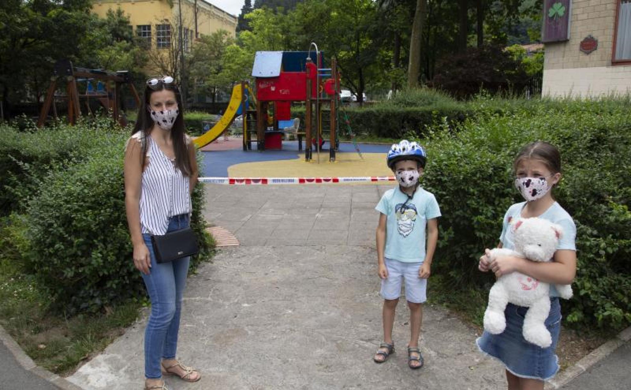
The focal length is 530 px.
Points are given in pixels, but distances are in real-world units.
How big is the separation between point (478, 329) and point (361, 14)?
3905cm

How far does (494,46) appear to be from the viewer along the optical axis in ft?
93.0

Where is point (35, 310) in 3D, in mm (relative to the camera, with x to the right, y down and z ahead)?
(-2500, 1031, 4699)

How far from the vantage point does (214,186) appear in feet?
34.6

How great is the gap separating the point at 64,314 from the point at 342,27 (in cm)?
3690

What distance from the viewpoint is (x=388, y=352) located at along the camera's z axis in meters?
3.54

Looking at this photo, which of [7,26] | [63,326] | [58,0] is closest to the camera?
[63,326]

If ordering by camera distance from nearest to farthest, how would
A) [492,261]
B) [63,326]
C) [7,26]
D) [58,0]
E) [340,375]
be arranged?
[492,261]
[340,375]
[63,326]
[7,26]
[58,0]

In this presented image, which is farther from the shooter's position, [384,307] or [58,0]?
[58,0]

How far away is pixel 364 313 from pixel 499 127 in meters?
2.31

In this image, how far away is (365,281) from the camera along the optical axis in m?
5.00

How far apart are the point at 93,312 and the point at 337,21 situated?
36.9 metres

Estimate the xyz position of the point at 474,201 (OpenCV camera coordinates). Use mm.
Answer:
(1248, 49, 4148)

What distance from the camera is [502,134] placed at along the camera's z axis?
4969 millimetres

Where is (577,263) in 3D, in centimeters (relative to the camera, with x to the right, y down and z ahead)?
(185, 48, 372)

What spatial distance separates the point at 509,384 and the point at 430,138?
13.7 ft

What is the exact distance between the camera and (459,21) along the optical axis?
121 ft

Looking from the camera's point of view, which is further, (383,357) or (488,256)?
(383,357)

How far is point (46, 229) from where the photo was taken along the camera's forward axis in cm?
415

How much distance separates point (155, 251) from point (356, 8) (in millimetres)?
39707

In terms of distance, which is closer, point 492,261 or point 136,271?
point 492,261

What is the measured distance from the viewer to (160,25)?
162ft

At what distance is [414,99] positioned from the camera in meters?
22.4
